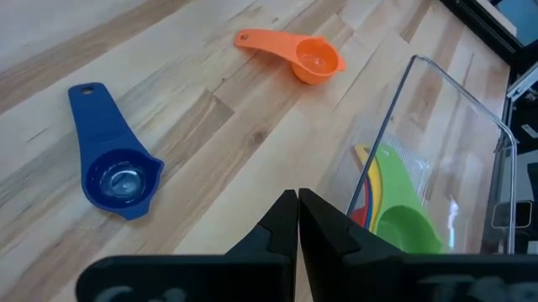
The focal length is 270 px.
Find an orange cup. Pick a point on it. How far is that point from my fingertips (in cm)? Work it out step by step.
Where the fingertips would meet: at (296, 201), depth ≈ 11.0 cm
Orange cup: at (314, 58), depth ≈ 35.3 cm
Ahead = object depth - fingertip depth = 35.3 - 11.0 = 24.3 cm
Right of the fingertips ≈ 4.6 cm
Down from the fingertips ≈ -14.4 cm
Total distance = √(ahead² + right² + down²) = √(24.3² + 4.6² + (-14.4)²) = 28.6 cm
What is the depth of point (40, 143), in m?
0.22
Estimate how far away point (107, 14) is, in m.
0.28
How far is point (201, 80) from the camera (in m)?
0.29
